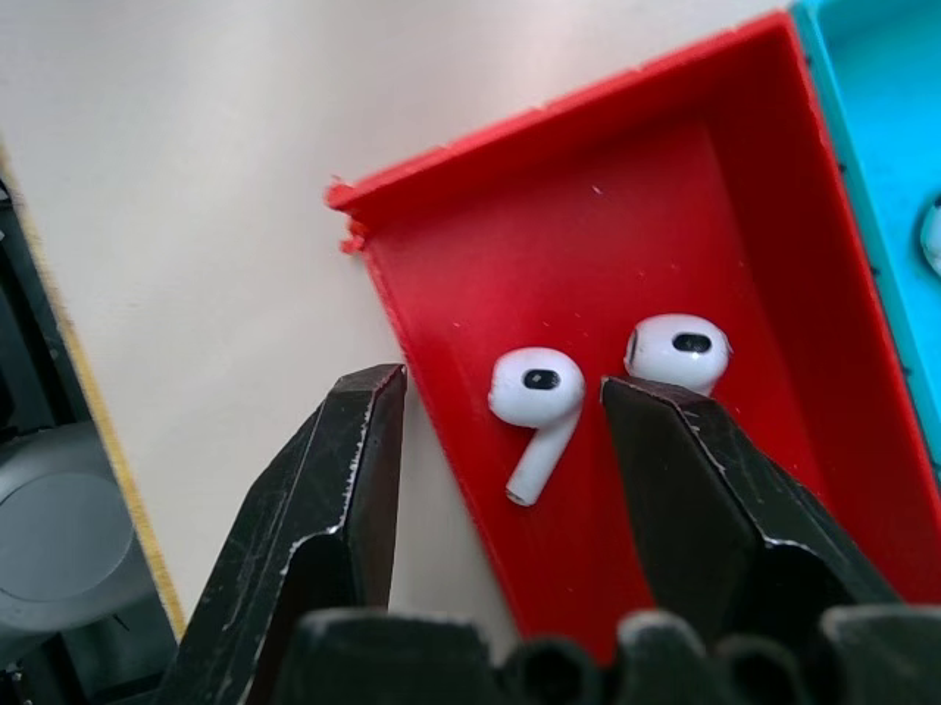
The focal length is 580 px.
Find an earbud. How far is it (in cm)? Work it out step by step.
Pixel: (537, 388)
Endpoints: (515, 500), (545, 348)
Span in pixels = sqrt((545 - 515)**2 + (500 - 348)**2) = 155 px
True span ~ 3.0 cm
Distance from the camera = focal length * true span / span in pixels = 580 * 3.0 / 155 = 11.2 cm
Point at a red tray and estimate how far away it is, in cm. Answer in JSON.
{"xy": [674, 187], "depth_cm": 11.1}
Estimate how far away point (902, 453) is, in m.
0.09
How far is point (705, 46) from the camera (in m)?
0.08
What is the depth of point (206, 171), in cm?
11.6
